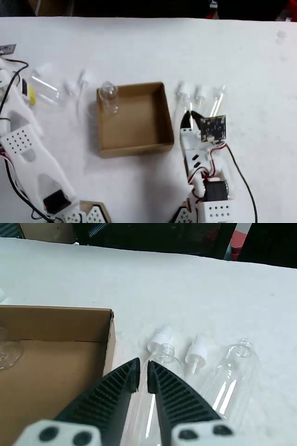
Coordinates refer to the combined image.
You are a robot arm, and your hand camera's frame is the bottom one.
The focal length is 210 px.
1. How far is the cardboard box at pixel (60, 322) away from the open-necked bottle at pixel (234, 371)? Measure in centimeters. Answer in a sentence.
The estimated distance from the open-necked bottle at pixel (234, 371) to the cardboard box at pixel (60, 322) is 22.4 cm.
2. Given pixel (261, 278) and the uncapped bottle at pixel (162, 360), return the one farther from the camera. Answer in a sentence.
Comparing how far pixel (261, 278) and the uncapped bottle at pixel (162, 360) are from the camera, the farther is pixel (261, 278).
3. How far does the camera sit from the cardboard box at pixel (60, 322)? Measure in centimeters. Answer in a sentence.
The cardboard box at pixel (60, 322) lies at roughly 25.2 cm from the camera.
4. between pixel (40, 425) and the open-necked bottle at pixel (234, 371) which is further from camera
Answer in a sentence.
Comparing how far pixel (40, 425) and the open-necked bottle at pixel (234, 371) are from the camera, the farther is the open-necked bottle at pixel (234, 371).
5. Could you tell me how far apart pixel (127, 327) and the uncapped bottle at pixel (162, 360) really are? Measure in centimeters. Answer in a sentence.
The estimated distance from the uncapped bottle at pixel (162, 360) to pixel (127, 327) is 8.0 cm.
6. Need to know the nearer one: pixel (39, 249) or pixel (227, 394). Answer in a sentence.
Comparing pixel (39, 249) and pixel (227, 394), the smaller distance from the camera belongs to pixel (227, 394).
